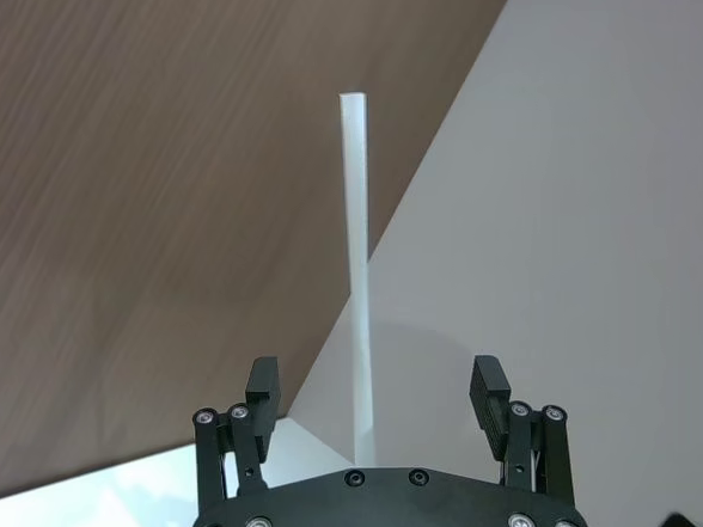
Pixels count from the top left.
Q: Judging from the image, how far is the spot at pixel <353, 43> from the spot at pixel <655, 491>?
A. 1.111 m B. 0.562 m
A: B.
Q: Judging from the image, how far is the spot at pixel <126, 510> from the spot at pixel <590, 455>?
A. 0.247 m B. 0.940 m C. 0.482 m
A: C.
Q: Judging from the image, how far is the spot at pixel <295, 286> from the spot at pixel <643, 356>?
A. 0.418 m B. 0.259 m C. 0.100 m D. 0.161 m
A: A.
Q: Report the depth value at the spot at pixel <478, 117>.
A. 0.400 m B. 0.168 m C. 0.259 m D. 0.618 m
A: D.
